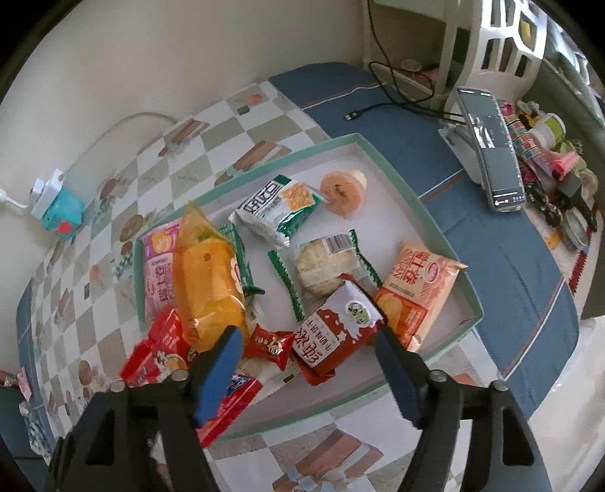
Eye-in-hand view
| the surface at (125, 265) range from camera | 245 millimeters. |
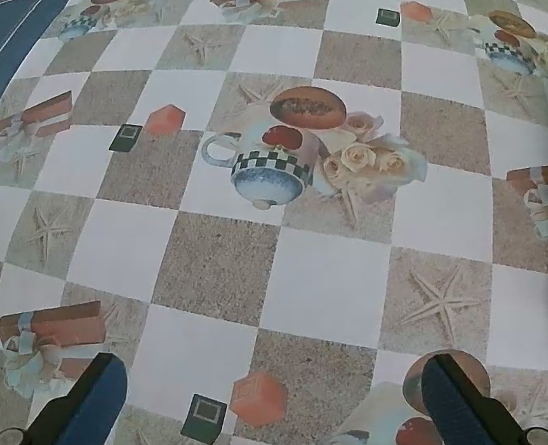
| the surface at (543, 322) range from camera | 191 millimeters. |
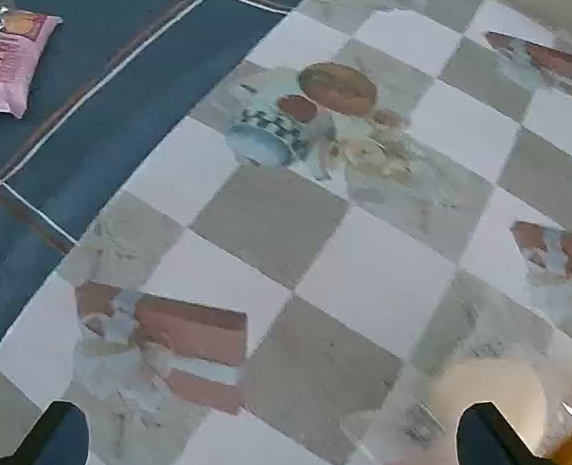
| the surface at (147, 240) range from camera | 254 millimeters. |
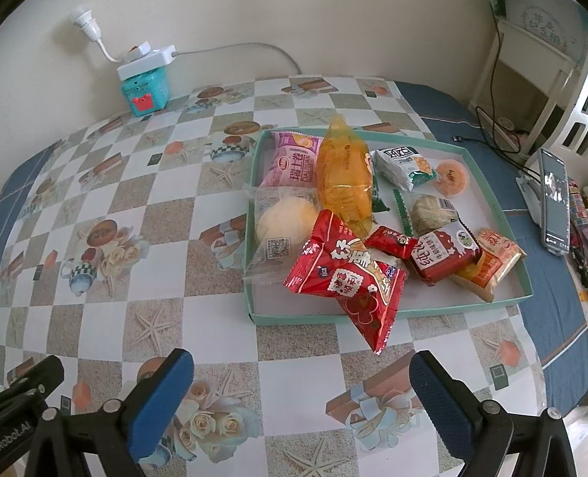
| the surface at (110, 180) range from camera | 315 millimeters. |
